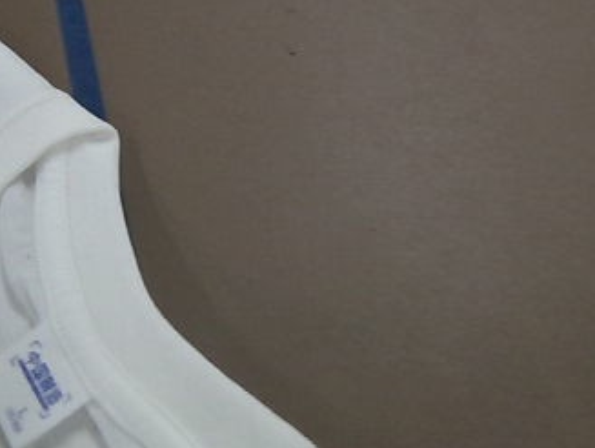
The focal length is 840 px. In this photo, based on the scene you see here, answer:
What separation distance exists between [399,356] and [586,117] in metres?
0.108

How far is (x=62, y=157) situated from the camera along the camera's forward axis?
273 millimetres

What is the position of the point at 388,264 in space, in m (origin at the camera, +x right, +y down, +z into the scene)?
(0.028, 0.012, 0.256)

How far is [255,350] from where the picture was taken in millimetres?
243

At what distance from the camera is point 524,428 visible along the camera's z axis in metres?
0.227

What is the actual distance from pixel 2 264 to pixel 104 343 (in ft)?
0.155

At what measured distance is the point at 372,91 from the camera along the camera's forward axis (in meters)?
0.291

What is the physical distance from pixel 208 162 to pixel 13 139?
0.210ft

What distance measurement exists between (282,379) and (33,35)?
16.5cm

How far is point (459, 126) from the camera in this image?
0.925 ft

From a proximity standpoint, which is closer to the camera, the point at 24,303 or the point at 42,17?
the point at 24,303

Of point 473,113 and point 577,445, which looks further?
point 473,113

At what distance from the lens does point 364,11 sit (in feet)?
1.020

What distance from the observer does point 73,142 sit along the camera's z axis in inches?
10.88

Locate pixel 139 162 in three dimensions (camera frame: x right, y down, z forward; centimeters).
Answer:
(-5.3, -2.0, 28.0)

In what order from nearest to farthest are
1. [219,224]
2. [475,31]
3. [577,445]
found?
[577,445]
[219,224]
[475,31]

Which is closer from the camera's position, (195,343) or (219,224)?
(195,343)

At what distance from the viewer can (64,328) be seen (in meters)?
0.237

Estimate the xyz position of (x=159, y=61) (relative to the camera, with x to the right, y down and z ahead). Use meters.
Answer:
(-0.050, -0.059, 0.303)

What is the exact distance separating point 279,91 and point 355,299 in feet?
0.276

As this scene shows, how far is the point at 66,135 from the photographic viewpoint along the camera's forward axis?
0.273m

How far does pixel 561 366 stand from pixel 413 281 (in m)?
0.048

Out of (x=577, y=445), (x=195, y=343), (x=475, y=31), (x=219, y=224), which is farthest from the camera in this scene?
(x=475, y=31)
